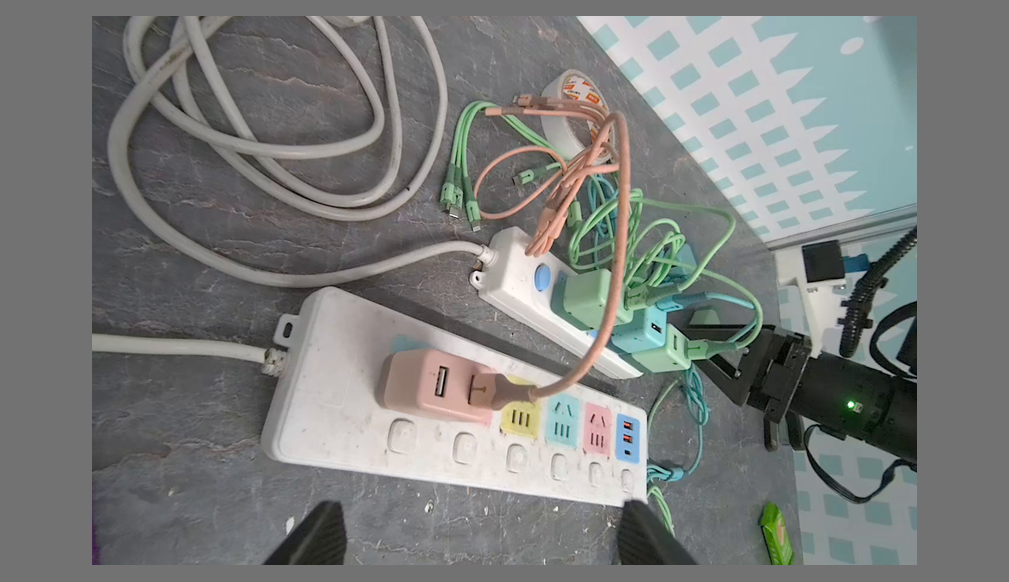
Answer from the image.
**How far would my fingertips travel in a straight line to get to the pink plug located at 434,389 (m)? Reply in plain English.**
About 0.082 m straight-line.

